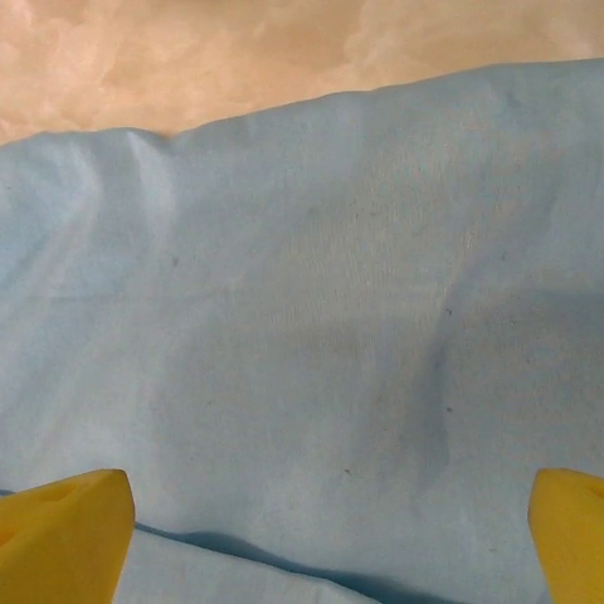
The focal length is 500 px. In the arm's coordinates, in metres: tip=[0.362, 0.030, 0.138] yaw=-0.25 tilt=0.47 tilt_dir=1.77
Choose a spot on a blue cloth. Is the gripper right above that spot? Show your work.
Blue cloth: at (332, 315)
Spot straight below the gripper: (392, 378)
Error right in the picture ~ -0.027 m
Error up in the picture ~ 0.028 m
Picture right, in the arm's axes = (cos(yaw), sin(yaw)) = (cos(-0.25), sin(-0.25)) = (0.969, -0.247)
Picture up, in the arm's axes = (-sin(yaw), cos(yaw)) = (0.247, 0.969)
Move = error right * picture right + error up * picture up = -0.027 * (0.969, -0.247) + 0.028 * (0.247, 0.969) = (-0.019, 0.034) m
Target = tip + move = (0.362, 0.030) + (-0.019, 0.034) = (0.343, 0.064) m
Distance to move = sqrt((-0.019)**2 + 0.034**2) = 0.039 m
Lined up (within 0.02 m)? 0.039 >= 0.02, so no
